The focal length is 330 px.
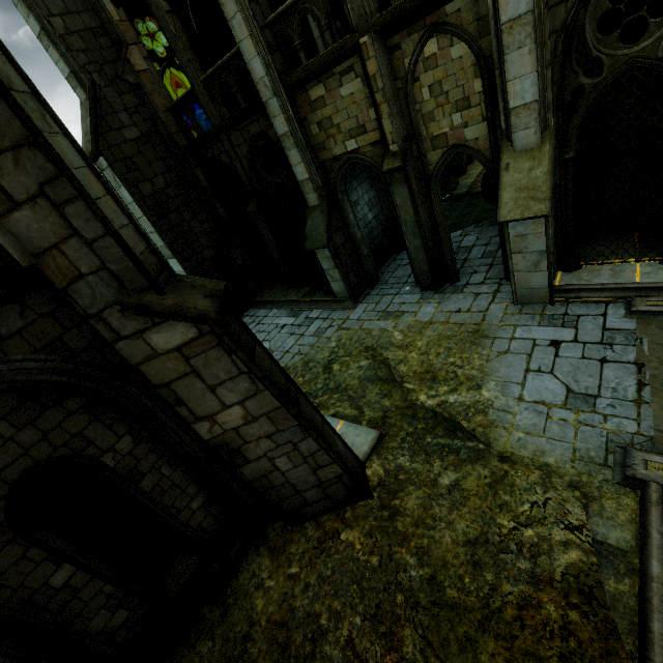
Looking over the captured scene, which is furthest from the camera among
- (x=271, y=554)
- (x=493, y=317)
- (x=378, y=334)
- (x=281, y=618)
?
(x=378, y=334)

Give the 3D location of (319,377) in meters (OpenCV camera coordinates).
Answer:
(-0.34, 1.30, 9.38)

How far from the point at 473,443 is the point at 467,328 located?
3.42 meters

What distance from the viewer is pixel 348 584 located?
473cm

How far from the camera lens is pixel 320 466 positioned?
201 inches

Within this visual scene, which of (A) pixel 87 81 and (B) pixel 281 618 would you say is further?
(A) pixel 87 81

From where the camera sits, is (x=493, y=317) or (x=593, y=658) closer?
(x=593, y=658)

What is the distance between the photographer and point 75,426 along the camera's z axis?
392 centimetres

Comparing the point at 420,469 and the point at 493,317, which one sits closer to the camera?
the point at 420,469

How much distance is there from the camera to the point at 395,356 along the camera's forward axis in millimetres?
8781

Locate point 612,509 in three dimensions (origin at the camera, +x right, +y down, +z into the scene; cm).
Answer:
(386, 244, 455)

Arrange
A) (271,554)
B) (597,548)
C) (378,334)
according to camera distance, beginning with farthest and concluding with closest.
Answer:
(378,334)
(271,554)
(597,548)

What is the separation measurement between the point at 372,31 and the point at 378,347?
23.8 feet

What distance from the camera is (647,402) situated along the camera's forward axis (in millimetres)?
5438

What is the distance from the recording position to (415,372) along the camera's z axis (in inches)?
317

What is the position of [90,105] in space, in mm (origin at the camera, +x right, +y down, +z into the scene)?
(-7623, -7164, 10492)

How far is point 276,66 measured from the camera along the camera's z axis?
8.70 metres

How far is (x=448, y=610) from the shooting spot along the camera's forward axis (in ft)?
13.5

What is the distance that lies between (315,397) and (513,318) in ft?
17.5

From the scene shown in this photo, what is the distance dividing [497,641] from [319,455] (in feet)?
9.54

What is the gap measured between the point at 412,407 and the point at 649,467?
3.67m

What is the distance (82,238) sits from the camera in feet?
9.96

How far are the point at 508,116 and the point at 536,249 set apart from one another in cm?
277
